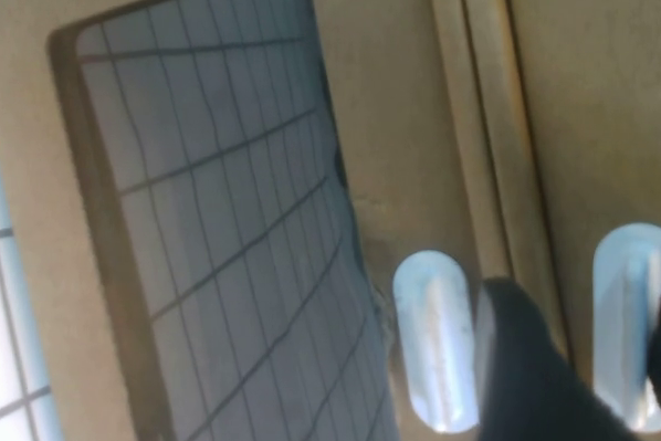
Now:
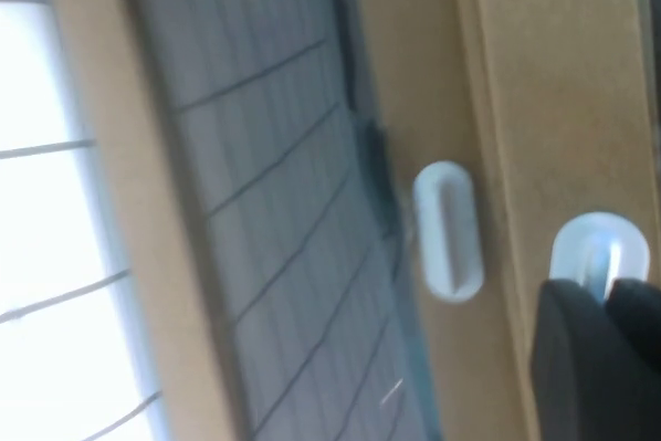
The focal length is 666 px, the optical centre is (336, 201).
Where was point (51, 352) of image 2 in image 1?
out of view
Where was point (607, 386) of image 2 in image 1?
on the gripper
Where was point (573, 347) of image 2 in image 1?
on the gripper
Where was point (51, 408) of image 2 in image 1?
out of view
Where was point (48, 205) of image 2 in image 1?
out of view
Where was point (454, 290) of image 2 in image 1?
[444, 421]
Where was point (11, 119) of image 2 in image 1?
out of view
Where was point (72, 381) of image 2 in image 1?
out of view
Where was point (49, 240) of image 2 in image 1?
out of view
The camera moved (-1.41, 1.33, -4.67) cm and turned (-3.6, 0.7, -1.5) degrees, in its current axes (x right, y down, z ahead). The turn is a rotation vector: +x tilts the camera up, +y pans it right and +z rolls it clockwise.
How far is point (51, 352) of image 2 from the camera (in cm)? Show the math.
In image 1: out of view, so can't triangulate
Depth ≈ 22.8 cm
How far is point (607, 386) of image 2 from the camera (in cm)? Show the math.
In image 1: it moves with the camera, so can't triangulate
Depth ≈ 7.9 cm
